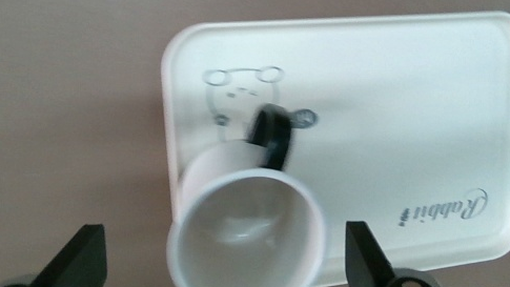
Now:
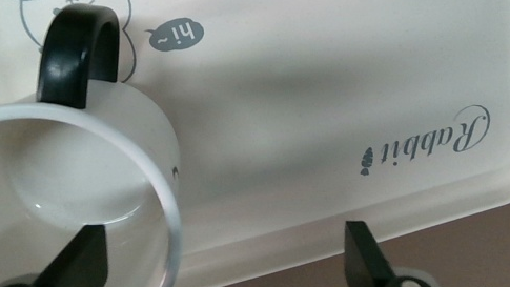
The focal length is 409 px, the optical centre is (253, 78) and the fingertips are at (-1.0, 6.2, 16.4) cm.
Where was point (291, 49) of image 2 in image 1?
[368, 137]
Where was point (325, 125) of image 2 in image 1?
[381, 189]
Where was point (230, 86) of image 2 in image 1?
[327, 156]
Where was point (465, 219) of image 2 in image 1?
[463, 266]
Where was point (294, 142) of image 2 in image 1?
[360, 198]
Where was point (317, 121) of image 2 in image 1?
[376, 186]
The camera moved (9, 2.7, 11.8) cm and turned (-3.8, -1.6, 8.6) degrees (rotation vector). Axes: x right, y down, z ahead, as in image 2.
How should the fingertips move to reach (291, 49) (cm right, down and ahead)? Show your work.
In image 1: (368, 137)
Lens distortion: small
Corrected for the turn = (368, 137) rotated by (3.8, 1.6, -8.6) degrees = (385, 91)
Parallax in x = 385 - 291 = 94 px
Pixels from centre = 385 - 253 = 132 px
Depth = (focal length * move right - pixels from centre * move ahead) / parallax = (409 * 9 - 132 * 11.8) / 94 = (3681 - 1557.6) / 94 = 2123.4 / 94 = 22.6 cm
Right of the camera = (x - centre x) * depth / focal length = (291 - 253) * 22.6 / 409 = 2.1 cm
Down from the camera = (y - centre y) * depth / focal length = (49 - 78) * 22.6 / 409 = -1.6 cm
From the fingertips = (right, down, depth) - fingertips = (2.1, -1.6, 22.6) - (-1.0, 6.2, 16.4) = (3.1, -7.8, 6.2) cm
Between the fingers? no
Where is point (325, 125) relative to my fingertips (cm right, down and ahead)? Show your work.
In image 1: (381, 189)
Lens distortion: small
Corrected for the turn = (381, 189) rotated by (3.8, 1.6, -8.6) degrees = (405, 140)
Parallax in x = 405 - 325 = 80 px
Pixels from centre = 405 - 253 = 152 px
Depth = (focal length * move right - pixels from centre * move ahead) / parallax = (409 * 9 - 152 * 11.8) / 80 = (3681 - 1793.6) / 80 = 1887.4 / 80 = 23.6 cm
Right of the camera = (x - centre x) * depth / focal length = (325 - 253) * 23.6 / 409 = 4.2 cm
Down from the camera = (y - centre y) * depth / focal length = (125 - 78) * 23.6 / 409 = 2.7 cm
From the fingertips = (right, down, depth) - fingertips = (4.2, 2.7, 23.6) - (-1.0, 6.2, 16.4) = (5.2, -3.5, 7.2) cm
Between the fingers? no
